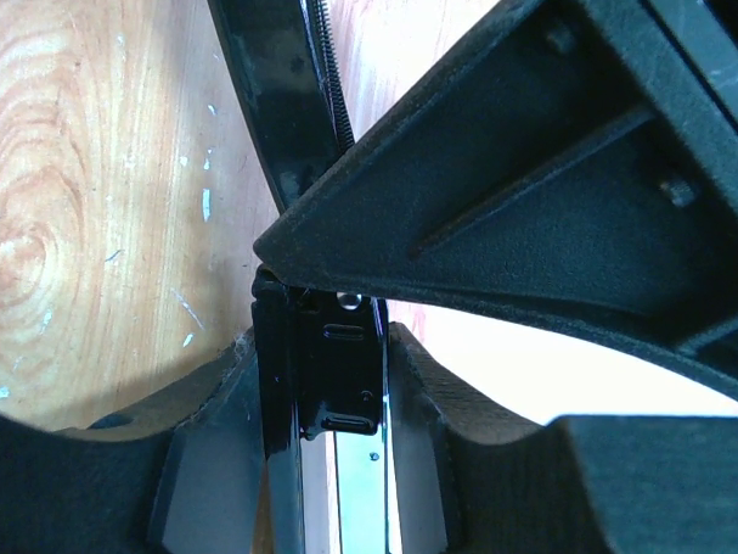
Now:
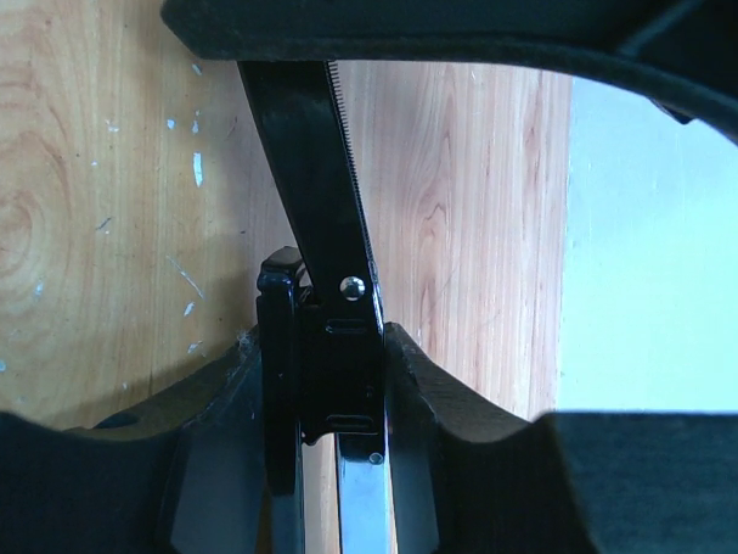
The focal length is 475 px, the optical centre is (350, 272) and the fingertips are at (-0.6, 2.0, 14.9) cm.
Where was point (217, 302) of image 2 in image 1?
[216, 333]
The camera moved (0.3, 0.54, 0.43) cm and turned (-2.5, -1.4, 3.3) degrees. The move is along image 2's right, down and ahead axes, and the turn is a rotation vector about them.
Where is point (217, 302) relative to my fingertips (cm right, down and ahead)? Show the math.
Match in image 1: (216, 333)
Lens distortion: small
With the camera's turn undone = (216, 333) rotated by (2.5, 1.4, -3.3) degrees = (232, 319)
Parallax in y = 319 - 302 = 17 px
Pixels from centre = 319 - 272 = 47 px
Depth = (focal length * move down - pixels from centre * move ahead) / parallax = (475 * 0.54 - 47 * 0.43) / 17 = (256.5 - 20.21) / 17 = 236.29 / 17 = 13.9 cm
Right of the camera = (x - centre x) * depth / focal length = (217 - 350) * 13.9 / 475 = -3.9 cm
Down from the camera = (y - centre y) * depth / focal length = (302 - 272) * 13.9 / 475 = 0.9 cm
From the fingertips = (right, down, depth) - fingertips = (-3.9, 0.9, 13.9) - (-0.6, 2.0, 14.9) = (-3.3, -1.1, -1.0) cm
Would closing now pinch that exact spot? maybe
